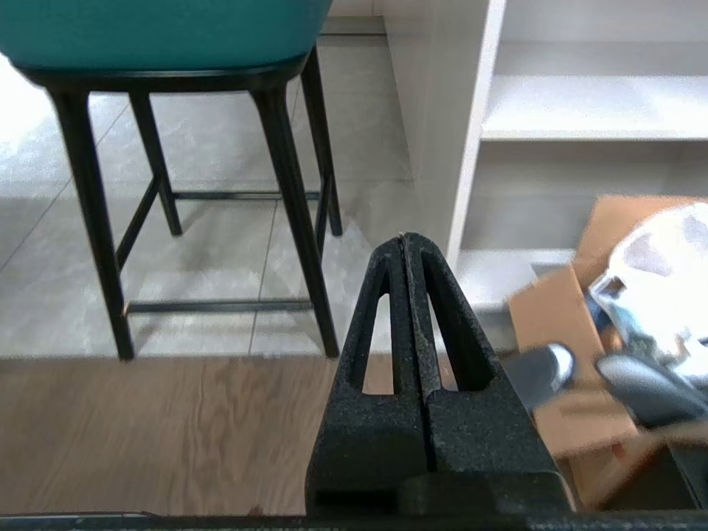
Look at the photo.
Answer this for the image: point 48,150 closer to the camera than point 707,232?
No
Answer this for the image: point 636,322 closer to the camera than point 262,459?
Yes
Answer this for the image: point 82,280 closer to the camera than point 667,422?
No
Where along the depth axis is point 119,356, counting from the camera? A rough figure will do.
The picture puts point 119,356 at a depth of 0.92 m.
How far is point 636,322 away from point 262,459? A rough figure will do.
Taking depth into account, point 636,322 and point 262,459 are 0.62 m apart.
